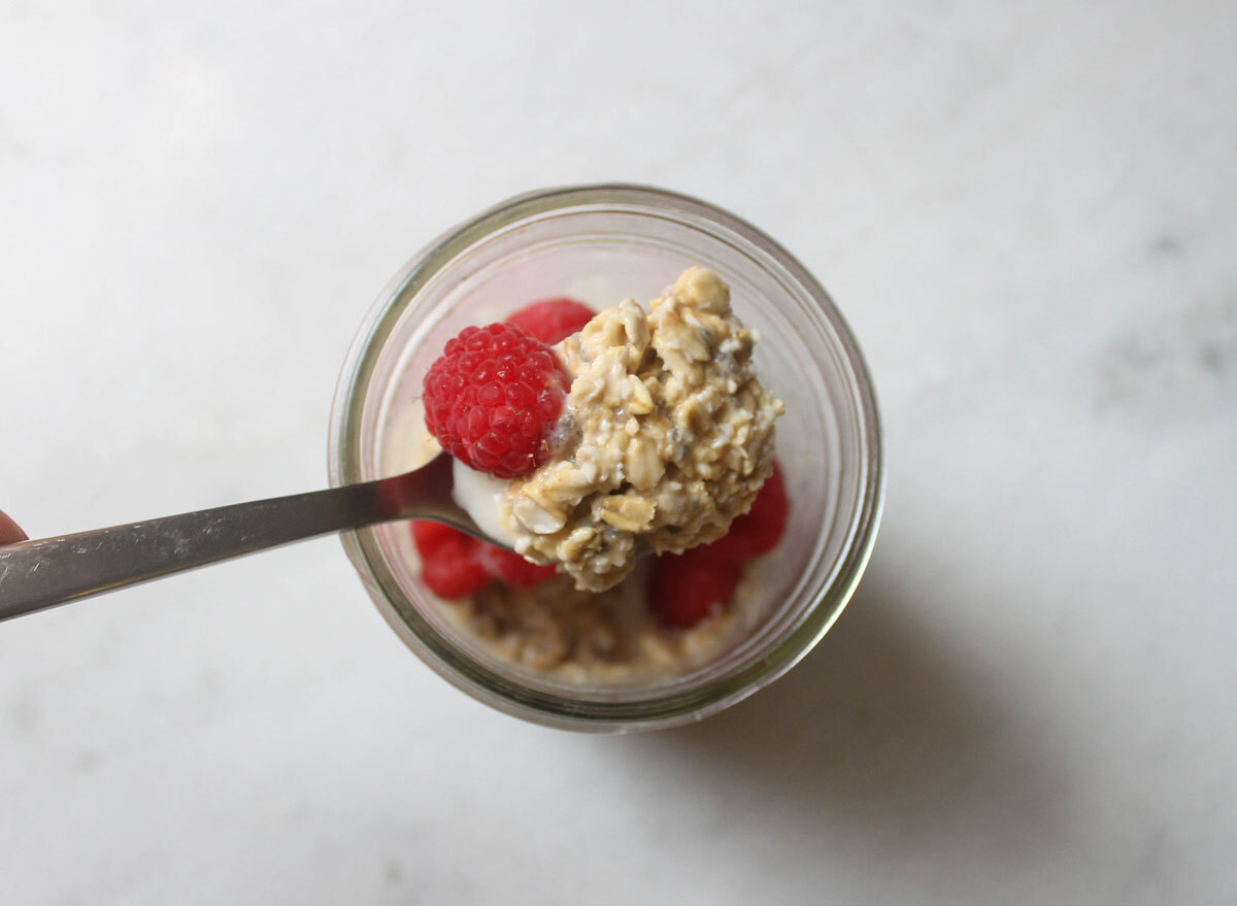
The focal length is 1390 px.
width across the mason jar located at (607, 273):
0.094 m
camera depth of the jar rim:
0.221 m
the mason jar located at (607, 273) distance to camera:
0.250 m
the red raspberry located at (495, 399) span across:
0.020 m
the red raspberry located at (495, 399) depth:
0.198 m
